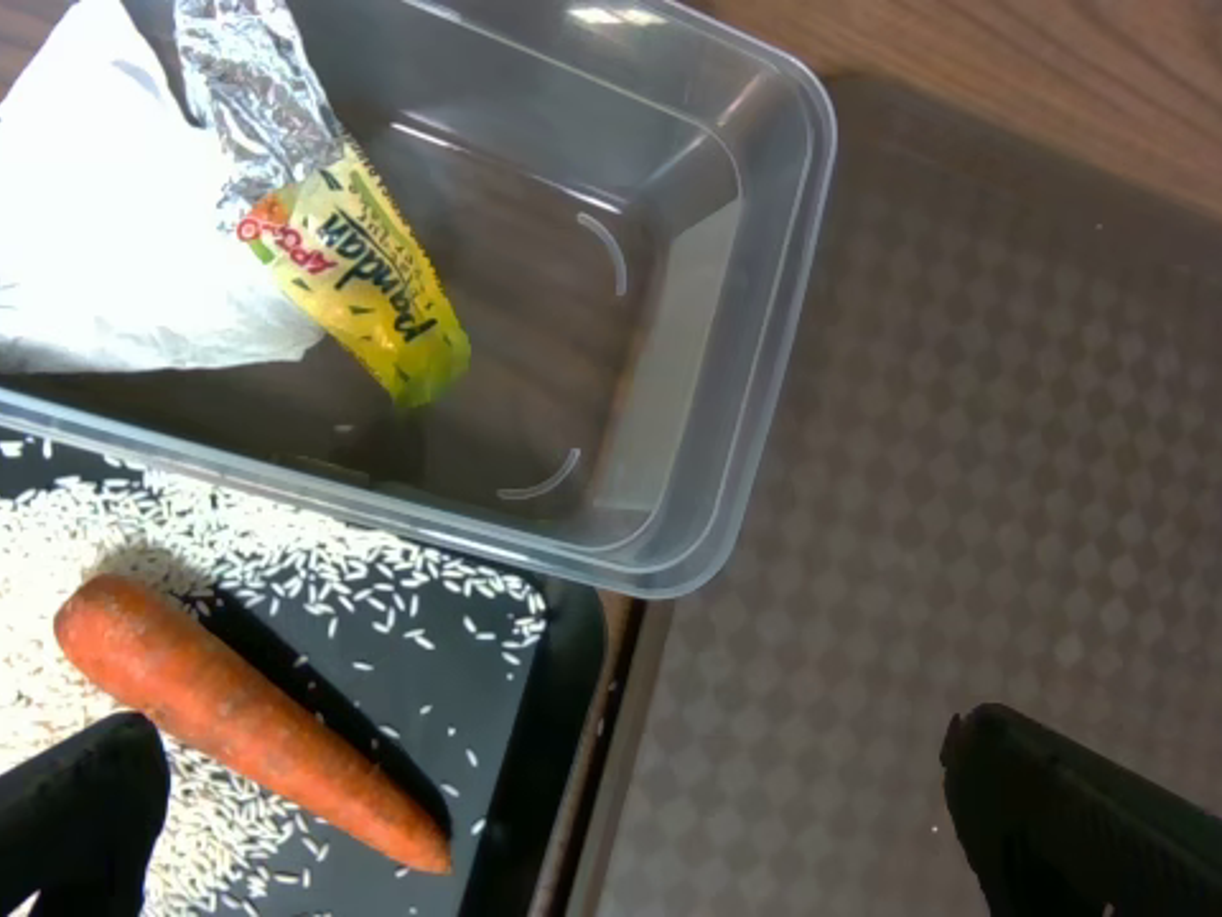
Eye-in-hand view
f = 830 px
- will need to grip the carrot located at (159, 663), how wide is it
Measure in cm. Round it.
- 2 cm
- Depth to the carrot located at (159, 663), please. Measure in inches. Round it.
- 9 in
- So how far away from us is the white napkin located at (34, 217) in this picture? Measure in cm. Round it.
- 23 cm
